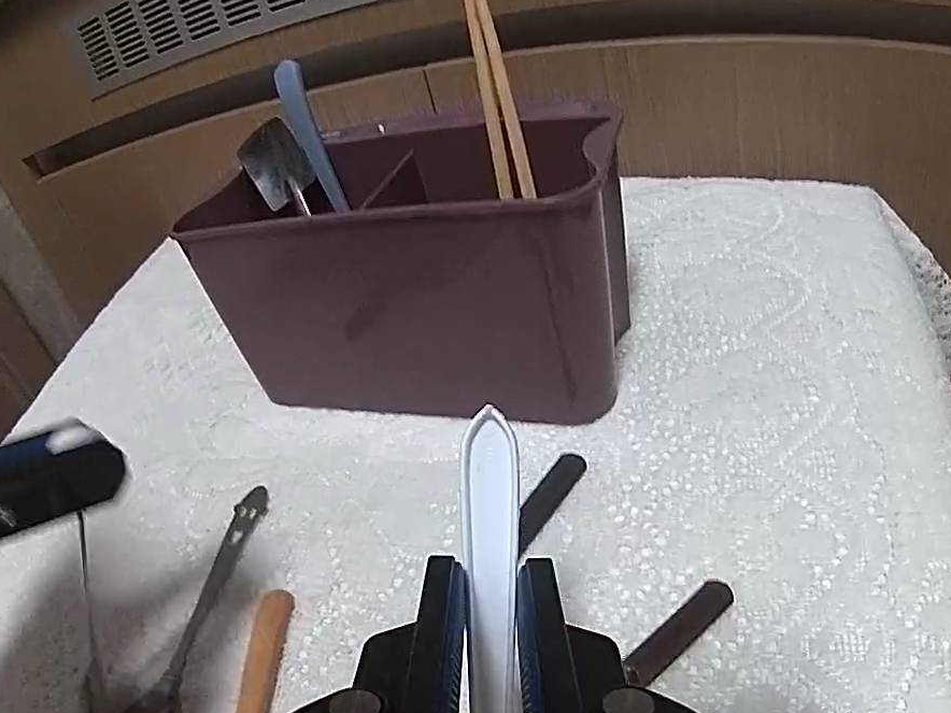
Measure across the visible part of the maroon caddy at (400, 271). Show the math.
True span ~ 13.6 cm
Edge pixels: (392, 119), (408, 415)
Apparent span = sqrt((408 - 392)**2 + (415 - 119)**2) = 296 px
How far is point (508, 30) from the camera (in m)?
0.375
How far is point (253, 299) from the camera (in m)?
0.271
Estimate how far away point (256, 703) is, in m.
0.202
